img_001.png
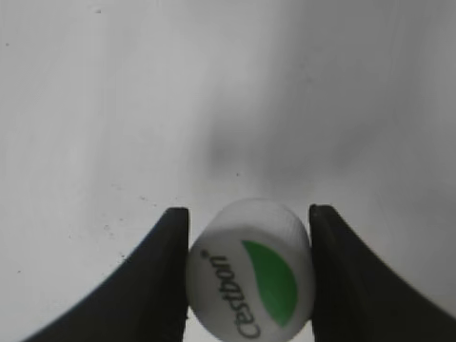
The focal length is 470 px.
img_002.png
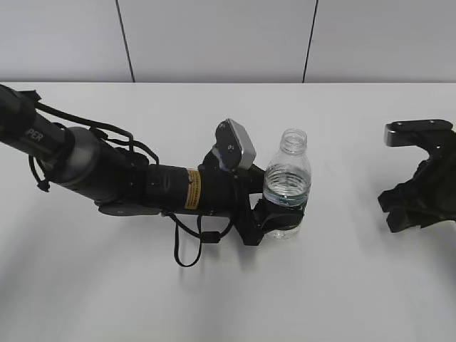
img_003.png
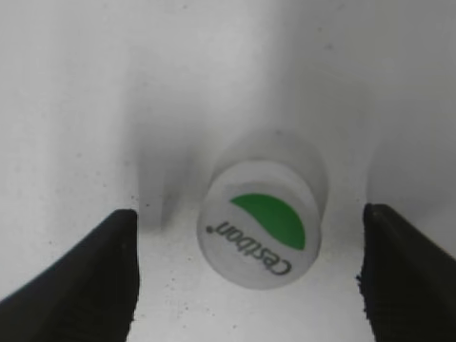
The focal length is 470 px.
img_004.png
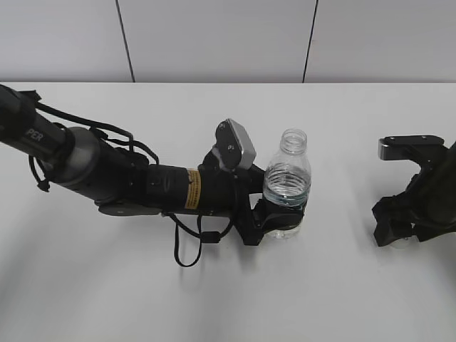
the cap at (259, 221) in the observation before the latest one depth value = 10.9 centimeters.
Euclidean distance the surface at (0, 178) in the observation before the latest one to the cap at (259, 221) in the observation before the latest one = 7.3 centimeters.
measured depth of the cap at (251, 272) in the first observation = 10.0 centimeters.
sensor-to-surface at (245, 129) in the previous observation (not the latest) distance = 11.6 centimeters.
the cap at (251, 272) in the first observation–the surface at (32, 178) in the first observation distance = 8.8 centimeters.
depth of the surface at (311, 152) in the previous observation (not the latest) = 11.6 centimeters.
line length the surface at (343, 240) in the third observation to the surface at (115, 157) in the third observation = 6.4 centimeters.
